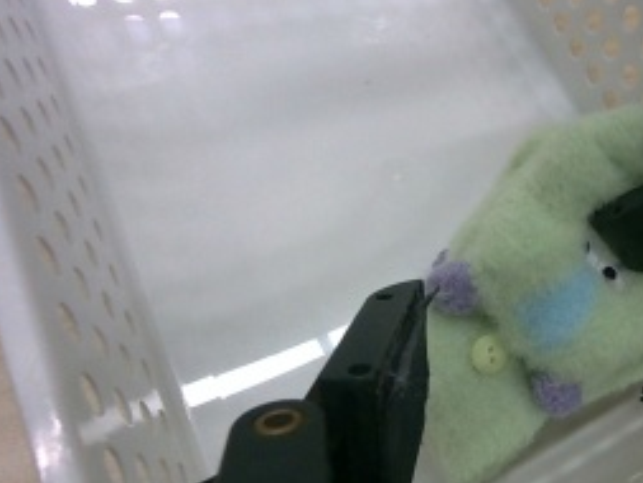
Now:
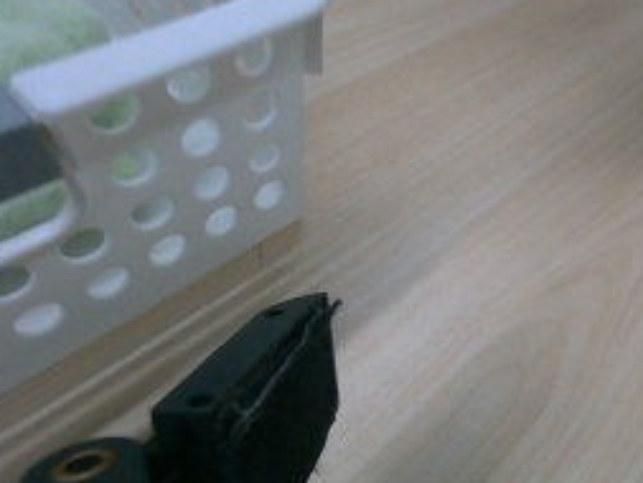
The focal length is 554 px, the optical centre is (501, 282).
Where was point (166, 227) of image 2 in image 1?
out of view
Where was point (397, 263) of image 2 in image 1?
out of view
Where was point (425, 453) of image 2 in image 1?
out of view
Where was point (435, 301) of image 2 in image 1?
out of view
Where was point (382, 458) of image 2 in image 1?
out of view
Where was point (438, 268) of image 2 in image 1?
out of view
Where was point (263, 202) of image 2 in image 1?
out of view
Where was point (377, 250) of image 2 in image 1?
out of view
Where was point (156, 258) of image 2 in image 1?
out of view
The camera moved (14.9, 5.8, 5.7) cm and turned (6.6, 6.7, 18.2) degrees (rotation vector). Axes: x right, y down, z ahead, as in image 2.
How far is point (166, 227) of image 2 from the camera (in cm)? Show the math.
In image 1: out of view, so can't triangulate
Depth by eye ~ 13.0 cm
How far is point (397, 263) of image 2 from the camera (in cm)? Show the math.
In image 1: out of view, so can't triangulate
Depth by eye ~ 17.8 cm
